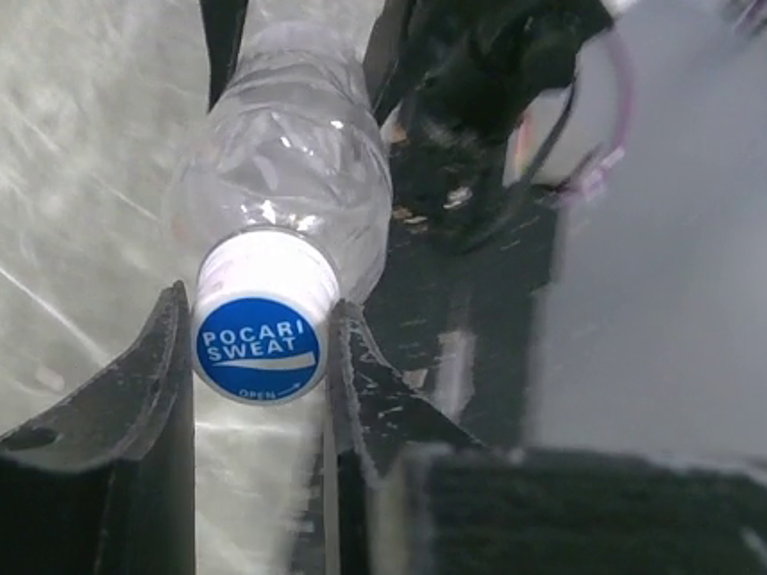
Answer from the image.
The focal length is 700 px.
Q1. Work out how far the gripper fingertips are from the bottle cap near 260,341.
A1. ~0.015 meters

